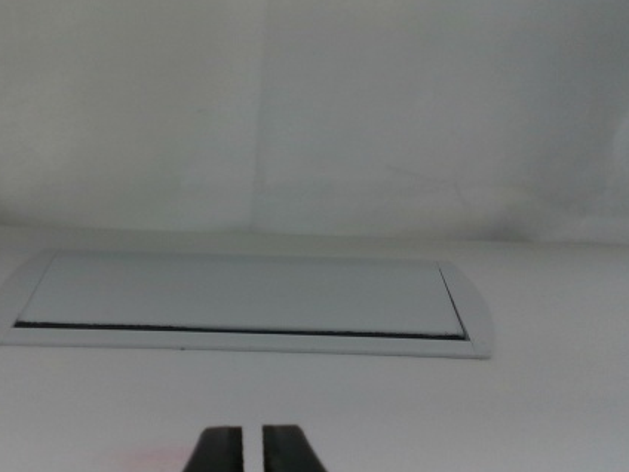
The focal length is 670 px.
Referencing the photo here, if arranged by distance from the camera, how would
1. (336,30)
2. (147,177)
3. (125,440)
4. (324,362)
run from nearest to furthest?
(125,440) < (324,362) < (336,30) < (147,177)

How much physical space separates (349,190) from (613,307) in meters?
0.209

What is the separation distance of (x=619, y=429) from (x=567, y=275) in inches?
6.23

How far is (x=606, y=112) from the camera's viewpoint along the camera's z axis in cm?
53.1

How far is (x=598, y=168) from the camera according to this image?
557 millimetres

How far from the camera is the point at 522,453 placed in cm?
35.5

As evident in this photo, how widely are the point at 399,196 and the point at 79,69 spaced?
0.270m

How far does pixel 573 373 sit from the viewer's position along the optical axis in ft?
1.355

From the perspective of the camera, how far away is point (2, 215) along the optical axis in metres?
0.557

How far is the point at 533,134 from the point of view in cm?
53.8

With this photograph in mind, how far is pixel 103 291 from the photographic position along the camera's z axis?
465mm

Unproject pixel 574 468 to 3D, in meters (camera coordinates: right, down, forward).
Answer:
(0.129, 0.116, 0.349)

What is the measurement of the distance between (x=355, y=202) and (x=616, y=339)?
216 millimetres

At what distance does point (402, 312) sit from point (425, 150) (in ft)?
0.473

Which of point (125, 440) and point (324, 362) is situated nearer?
point (125, 440)

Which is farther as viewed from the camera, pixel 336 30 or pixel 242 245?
pixel 242 245

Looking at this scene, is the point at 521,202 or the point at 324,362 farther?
the point at 521,202

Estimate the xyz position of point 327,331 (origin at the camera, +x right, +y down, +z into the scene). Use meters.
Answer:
(0.008, 0.063, 0.441)

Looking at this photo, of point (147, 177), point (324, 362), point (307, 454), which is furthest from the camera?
point (147, 177)

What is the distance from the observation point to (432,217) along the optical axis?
0.574 metres

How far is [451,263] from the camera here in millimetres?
534

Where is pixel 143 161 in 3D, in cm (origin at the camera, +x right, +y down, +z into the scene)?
(-13.7, -6.0, 53.0)

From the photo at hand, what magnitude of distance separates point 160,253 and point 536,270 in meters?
0.287
